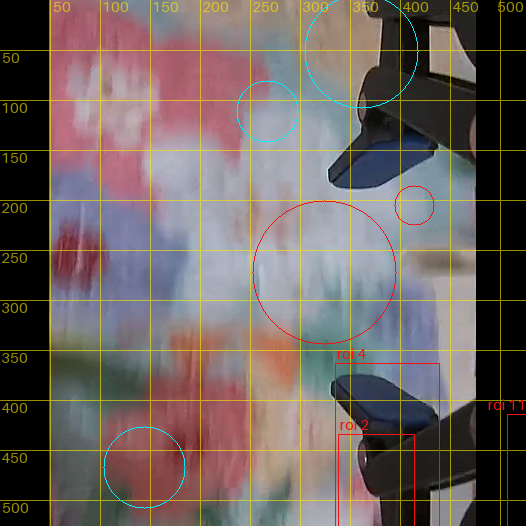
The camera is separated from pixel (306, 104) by 9.8 inches.
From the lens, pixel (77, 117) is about 11.0 inches away.
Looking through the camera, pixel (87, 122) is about 11.1 inches away.
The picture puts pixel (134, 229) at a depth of 13.9 inches.
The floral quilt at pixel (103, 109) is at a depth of 10.8 inches.
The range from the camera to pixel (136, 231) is 13.9 inches.
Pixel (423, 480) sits 2.8 inches from the camera.
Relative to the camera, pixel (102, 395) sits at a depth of 17.2 inches.
